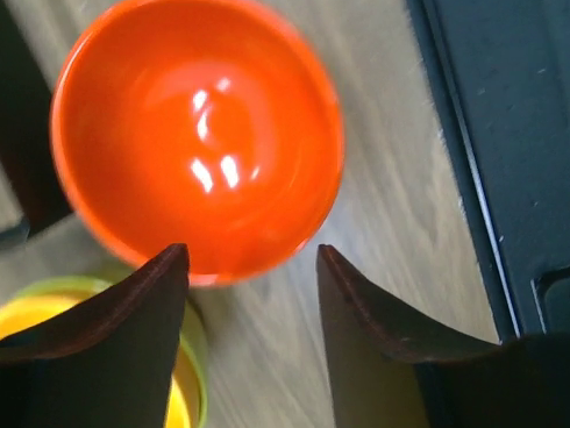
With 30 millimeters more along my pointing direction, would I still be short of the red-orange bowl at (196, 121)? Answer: Yes
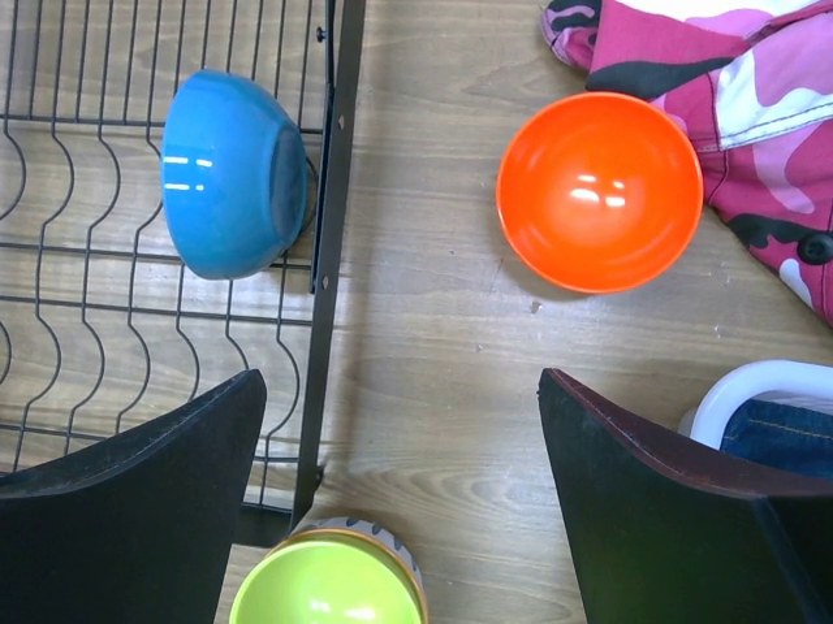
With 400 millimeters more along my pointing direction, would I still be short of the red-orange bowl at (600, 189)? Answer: No
